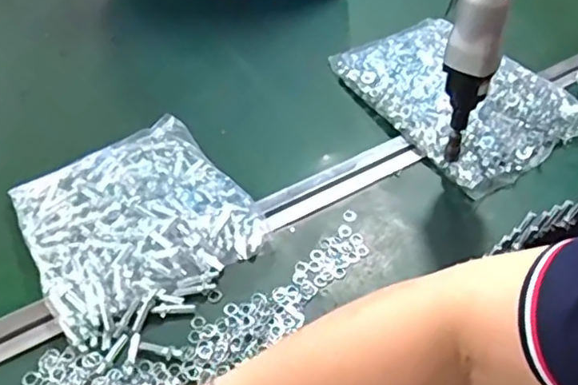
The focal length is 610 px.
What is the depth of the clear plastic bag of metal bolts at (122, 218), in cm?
58.8
